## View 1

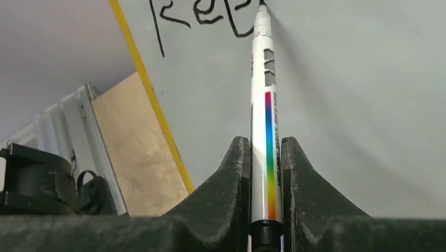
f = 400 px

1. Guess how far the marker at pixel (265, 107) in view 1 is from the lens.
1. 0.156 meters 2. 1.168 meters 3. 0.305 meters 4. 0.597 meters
1
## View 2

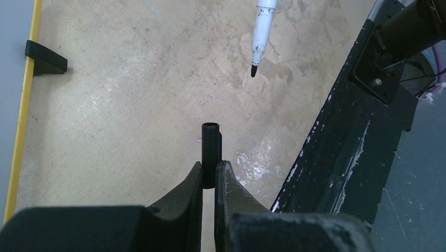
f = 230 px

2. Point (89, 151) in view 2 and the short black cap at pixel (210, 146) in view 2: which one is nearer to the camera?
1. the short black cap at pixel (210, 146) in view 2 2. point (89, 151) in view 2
1
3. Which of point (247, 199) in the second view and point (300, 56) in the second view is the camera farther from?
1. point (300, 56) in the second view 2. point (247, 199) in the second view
1
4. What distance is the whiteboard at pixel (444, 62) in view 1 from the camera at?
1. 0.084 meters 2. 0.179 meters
2
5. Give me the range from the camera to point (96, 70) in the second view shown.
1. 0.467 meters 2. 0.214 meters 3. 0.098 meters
2
